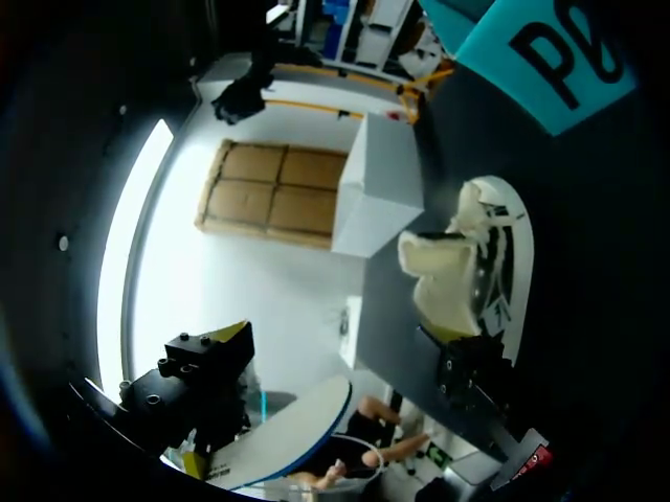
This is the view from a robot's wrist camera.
Q1. How much distance separates the camera from pixel x=250, y=130?
A: 1.0 m
B: 1.8 m
C: 0.6 m
D: 3.2 m
A1. B

Q2. How much distance separates the camera from pixel x=420, y=72?
A: 3.0 m
B: 0.5 m
C: 1.7 m
D: 1.0 m
A2. C

Q3. How much distance separates the camera from pixel x=305, y=106?
A: 13.2 m
B: 1.3 m
C: 6.2 m
D: 2.9 m
A3. B

Q4. How much distance separates the camera from pixel x=335, y=323?
A: 3.3 m
B: 1.6 m
A4. B

Q5. How much distance separates the camera from pixel x=255, y=321?
A: 1.5 m
B: 2.2 m
A5. A

